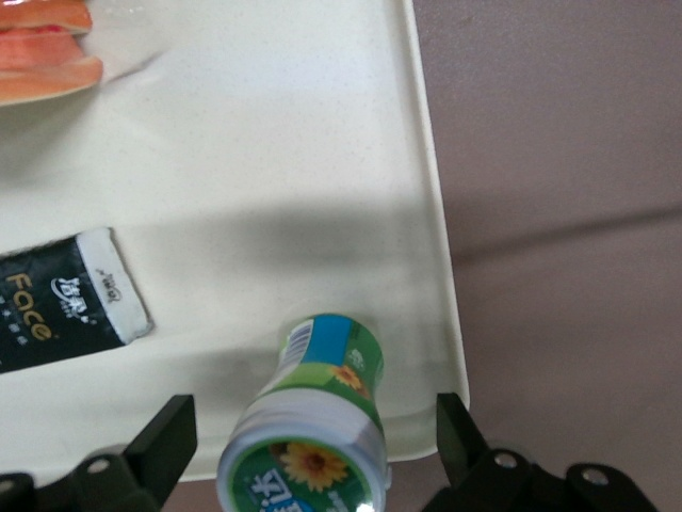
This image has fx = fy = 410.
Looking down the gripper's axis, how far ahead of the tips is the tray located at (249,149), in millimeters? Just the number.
38
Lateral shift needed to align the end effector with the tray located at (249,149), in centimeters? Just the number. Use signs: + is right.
-3.3
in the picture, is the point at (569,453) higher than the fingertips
no
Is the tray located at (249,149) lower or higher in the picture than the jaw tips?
higher
